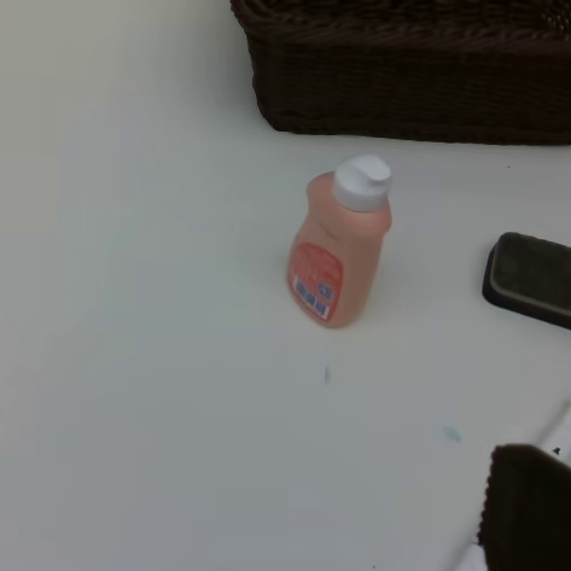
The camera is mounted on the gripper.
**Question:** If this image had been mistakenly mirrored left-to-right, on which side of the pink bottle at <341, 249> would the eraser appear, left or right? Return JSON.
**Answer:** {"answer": "left"}

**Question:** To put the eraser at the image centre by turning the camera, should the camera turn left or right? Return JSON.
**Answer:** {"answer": "right"}

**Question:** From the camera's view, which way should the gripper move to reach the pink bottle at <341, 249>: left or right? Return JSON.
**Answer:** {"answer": "right"}

